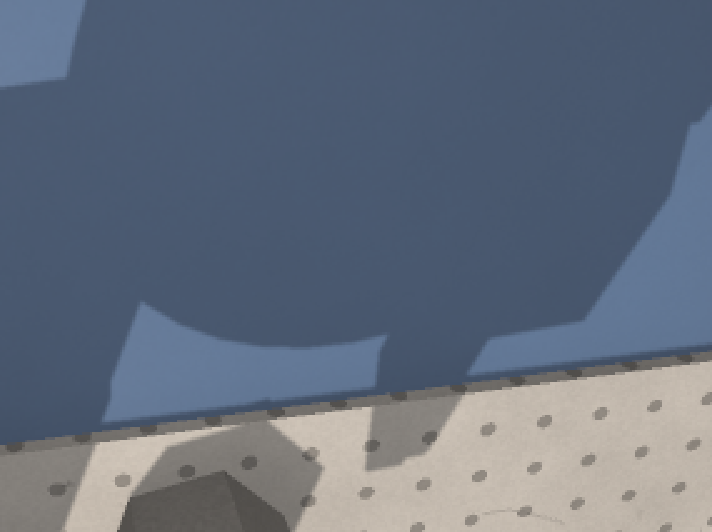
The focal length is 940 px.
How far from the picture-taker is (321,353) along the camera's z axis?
0.454ft

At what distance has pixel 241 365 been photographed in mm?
135

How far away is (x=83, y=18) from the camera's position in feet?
0.345

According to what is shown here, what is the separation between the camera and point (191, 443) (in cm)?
13.5
